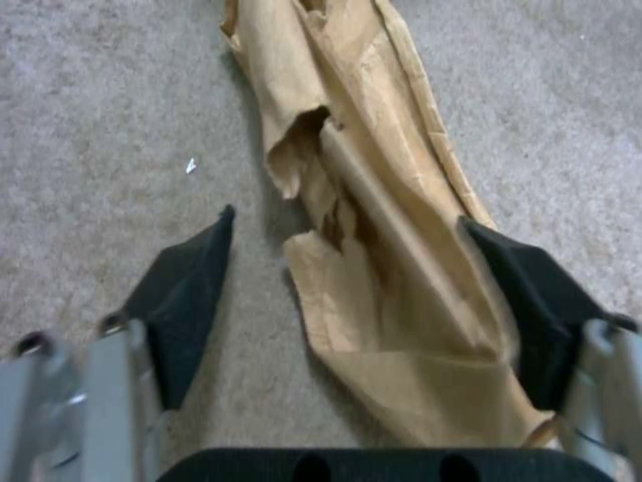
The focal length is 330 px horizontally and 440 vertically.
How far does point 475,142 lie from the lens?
0.20 meters

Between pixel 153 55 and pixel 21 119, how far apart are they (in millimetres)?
60

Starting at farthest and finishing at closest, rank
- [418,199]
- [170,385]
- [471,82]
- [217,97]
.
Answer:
[471,82], [217,97], [418,199], [170,385]

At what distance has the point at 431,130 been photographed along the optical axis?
14.9 cm

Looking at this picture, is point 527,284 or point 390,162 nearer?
point 527,284

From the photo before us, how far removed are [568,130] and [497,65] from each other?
61 millimetres

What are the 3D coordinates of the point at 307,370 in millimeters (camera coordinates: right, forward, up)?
(-6, 139, -41)

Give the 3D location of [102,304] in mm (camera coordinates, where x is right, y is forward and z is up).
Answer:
(-85, 127, -18)

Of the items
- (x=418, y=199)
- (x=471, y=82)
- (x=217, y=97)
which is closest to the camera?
(x=418, y=199)

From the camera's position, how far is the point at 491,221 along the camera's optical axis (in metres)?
0.18

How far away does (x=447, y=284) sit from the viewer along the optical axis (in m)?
0.12

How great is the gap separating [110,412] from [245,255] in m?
0.09

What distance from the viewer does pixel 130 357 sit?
70 mm

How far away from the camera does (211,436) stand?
0.12m

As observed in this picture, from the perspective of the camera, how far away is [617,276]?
0.20m

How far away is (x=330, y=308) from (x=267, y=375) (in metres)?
0.03

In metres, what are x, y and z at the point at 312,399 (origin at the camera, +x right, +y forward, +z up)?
(-0.004, 0.137, -0.049)

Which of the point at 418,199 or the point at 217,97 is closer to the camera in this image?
the point at 418,199

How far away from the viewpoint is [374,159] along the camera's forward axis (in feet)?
0.43

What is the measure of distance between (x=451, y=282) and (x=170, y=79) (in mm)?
150

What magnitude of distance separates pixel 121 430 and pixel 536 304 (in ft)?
0.33

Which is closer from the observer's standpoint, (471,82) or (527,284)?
(527,284)

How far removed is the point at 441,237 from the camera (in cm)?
12.5
